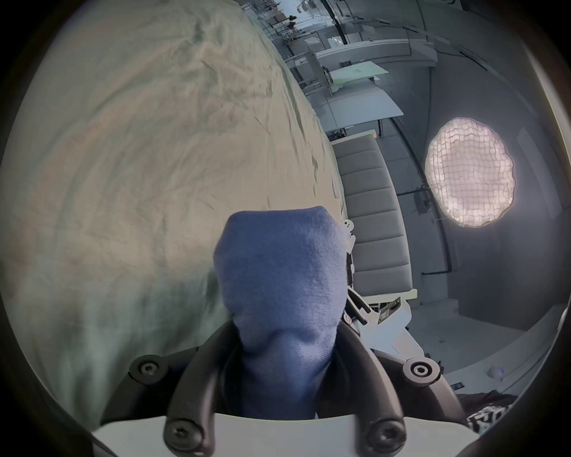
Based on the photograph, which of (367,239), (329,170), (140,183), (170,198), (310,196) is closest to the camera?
(140,183)

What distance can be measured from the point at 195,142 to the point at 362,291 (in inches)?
39.03

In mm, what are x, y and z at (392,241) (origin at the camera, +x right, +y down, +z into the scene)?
(611, 70, 847)

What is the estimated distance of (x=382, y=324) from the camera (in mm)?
168

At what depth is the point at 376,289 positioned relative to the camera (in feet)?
2.695

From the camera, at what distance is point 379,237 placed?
89.2cm

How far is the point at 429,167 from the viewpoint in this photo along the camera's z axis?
1.030 meters

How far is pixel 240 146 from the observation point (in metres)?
0.187

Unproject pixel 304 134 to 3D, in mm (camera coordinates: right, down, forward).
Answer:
(63, -312, 497)

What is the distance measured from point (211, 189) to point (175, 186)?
0.121 feet

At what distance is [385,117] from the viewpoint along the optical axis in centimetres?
207.3

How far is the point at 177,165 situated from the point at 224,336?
0.401 ft

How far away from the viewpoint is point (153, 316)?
7.3 cm

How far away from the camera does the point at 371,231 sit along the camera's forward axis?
92.5 centimetres

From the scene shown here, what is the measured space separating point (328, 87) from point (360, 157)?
274.6 centimetres

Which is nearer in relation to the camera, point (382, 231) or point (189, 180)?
point (189, 180)

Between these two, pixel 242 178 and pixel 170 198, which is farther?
pixel 242 178

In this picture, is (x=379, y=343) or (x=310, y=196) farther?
(x=310, y=196)

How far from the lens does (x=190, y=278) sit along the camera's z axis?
10.6cm

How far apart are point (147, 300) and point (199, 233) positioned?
6.4cm

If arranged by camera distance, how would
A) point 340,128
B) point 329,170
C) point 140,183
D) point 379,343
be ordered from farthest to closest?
point 340,128 → point 329,170 → point 379,343 → point 140,183

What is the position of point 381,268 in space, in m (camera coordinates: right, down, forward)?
(0.538, 0.219, 0.840)

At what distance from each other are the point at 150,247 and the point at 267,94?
1.214 ft
